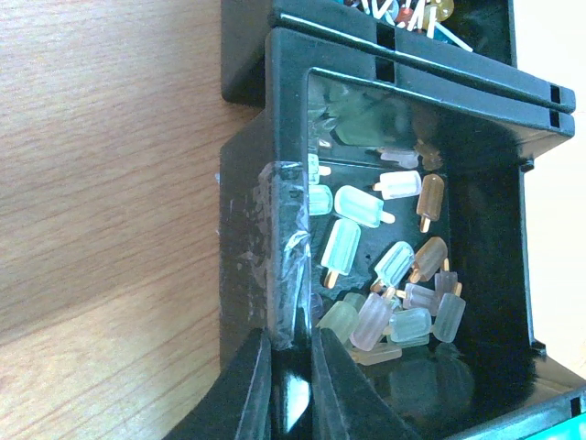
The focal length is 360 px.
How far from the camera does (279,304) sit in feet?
0.283

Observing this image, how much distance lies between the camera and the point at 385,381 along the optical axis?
159 millimetres

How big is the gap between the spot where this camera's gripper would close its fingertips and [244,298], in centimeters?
2.8

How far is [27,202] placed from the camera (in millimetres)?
125

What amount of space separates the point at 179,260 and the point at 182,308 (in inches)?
0.77

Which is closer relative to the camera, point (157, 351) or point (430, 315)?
point (157, 351)

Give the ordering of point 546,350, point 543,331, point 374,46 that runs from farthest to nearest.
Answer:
point 543,331 → point 546,350 → point 374,46

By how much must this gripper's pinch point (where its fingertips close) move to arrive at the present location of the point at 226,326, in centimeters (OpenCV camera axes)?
(-2.4, 0.5, 3.9)

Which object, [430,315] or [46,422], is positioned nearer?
[46,422]

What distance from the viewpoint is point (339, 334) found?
17.1 centimetres

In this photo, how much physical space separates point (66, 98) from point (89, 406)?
114mm

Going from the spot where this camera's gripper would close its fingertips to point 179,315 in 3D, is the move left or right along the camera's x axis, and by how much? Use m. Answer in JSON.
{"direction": "left", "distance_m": 0.046}

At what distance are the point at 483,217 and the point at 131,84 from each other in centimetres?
19.3

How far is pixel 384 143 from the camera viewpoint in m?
0.167

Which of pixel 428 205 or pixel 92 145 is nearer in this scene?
pixel 92 145

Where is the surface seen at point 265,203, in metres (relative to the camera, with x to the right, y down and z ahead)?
(-0.006, -0.005, 0.093)

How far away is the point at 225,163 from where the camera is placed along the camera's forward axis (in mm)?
136

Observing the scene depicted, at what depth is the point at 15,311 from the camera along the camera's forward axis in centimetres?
12.1

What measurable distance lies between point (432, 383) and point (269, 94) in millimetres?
141

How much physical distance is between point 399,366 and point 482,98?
0.414ft

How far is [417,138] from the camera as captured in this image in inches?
6.22

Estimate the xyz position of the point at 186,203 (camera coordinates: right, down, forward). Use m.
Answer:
(-0.043, -0.008, 0.151)

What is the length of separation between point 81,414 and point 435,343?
0.174m

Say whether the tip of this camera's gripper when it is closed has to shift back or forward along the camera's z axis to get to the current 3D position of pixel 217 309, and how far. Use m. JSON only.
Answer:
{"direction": "forward", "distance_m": 0.058}

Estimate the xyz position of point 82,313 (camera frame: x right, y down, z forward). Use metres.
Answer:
(-0.076, 0.034, 0.130)

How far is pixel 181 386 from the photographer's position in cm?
14.4

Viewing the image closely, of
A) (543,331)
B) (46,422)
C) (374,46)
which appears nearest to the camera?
(374,46)
